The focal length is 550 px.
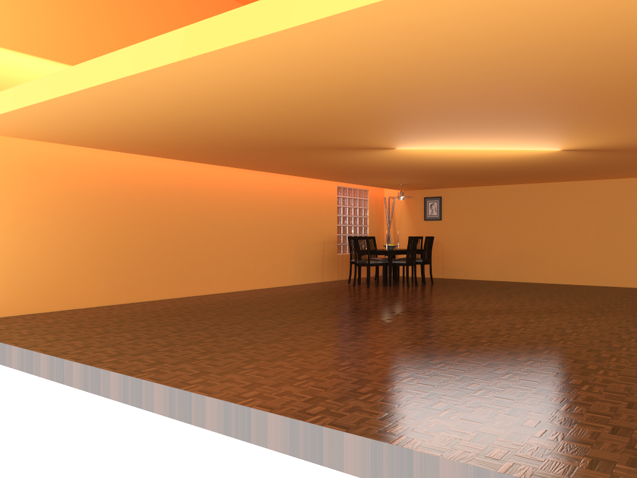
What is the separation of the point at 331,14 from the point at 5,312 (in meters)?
4.78

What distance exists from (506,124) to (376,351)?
7.07ft

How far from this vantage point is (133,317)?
5458 mm

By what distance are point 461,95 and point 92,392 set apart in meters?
2.98

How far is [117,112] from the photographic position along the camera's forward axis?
160 inches

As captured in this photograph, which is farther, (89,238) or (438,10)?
(89,238)

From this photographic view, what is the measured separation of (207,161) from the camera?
675 cm

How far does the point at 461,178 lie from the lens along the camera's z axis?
8.68 metres

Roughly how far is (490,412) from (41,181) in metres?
5.09

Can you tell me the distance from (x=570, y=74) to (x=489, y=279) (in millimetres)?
7285

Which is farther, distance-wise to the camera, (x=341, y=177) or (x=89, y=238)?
(x=341, y=177)

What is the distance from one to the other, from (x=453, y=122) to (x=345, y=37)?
214 centimetres

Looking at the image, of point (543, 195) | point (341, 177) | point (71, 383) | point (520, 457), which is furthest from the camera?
point (543, 195)

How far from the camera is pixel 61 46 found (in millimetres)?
5909

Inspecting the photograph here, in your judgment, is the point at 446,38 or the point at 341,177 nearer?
the point at 446,38

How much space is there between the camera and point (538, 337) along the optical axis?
14.3 ft

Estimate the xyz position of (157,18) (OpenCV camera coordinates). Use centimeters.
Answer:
(-201, -274, 688)

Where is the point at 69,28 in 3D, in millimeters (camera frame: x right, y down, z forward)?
(-2696, -2278, 5986)

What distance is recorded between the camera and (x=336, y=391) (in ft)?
9.35

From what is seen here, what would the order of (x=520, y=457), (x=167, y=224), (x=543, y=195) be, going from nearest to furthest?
(x=520, y=457)
(x=167, y=224)
(x=543, y=195)

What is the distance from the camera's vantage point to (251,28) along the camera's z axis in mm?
2562

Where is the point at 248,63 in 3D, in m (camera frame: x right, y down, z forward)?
(-0.37, -0.93, 2.92)

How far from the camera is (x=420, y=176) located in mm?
8414
